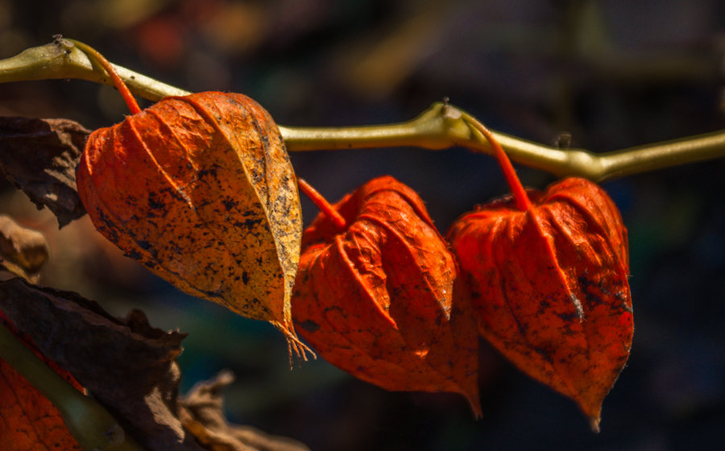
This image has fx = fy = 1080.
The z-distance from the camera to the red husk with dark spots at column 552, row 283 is 19.9 cm.
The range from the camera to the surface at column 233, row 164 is 18.5 cm.
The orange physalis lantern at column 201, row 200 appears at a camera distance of 18.4 cm.
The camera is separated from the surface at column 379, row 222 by 20.4 cm.
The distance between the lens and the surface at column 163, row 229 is 18.3 cm.
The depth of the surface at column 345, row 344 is 20.1 cm.
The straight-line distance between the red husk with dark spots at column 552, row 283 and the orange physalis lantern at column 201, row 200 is 6.6 cm.
